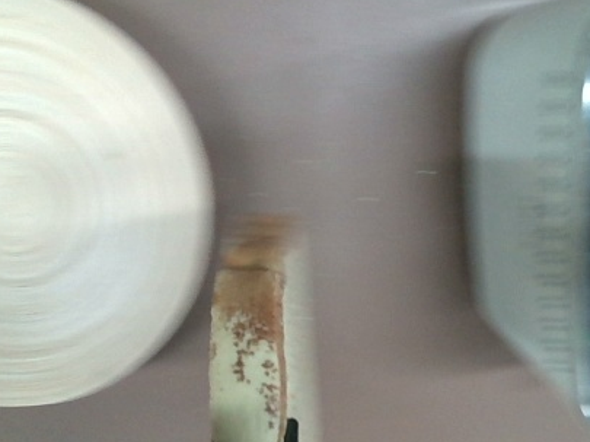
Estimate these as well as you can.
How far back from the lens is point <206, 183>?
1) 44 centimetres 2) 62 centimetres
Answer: 1)
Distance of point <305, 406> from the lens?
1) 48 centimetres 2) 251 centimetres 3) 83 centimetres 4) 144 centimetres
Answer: 1)
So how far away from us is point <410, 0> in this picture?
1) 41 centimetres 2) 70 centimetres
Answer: 1)
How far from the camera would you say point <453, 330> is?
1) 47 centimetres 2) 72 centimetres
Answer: 1)
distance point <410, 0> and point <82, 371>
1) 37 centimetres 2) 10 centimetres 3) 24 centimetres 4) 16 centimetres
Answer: 1)
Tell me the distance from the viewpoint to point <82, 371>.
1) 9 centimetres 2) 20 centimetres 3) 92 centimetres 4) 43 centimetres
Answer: 4)
